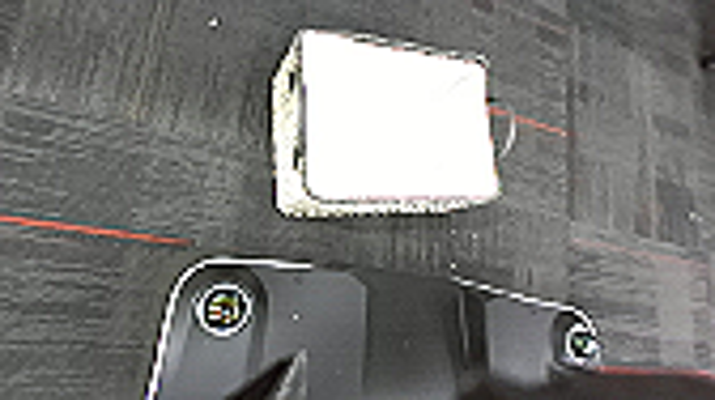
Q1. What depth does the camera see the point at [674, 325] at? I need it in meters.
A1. About 1.145m from the camera.

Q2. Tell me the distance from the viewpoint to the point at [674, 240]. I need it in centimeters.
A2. It's roughly 121.0cm from the lens.

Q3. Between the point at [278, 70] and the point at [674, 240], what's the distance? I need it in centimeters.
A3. It comes to 131.8cm.

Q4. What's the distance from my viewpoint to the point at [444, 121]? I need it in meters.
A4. The point at [444, 121] sits about 0.712m away.

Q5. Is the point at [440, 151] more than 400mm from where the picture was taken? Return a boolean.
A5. True

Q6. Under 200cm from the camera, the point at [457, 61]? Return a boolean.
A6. True

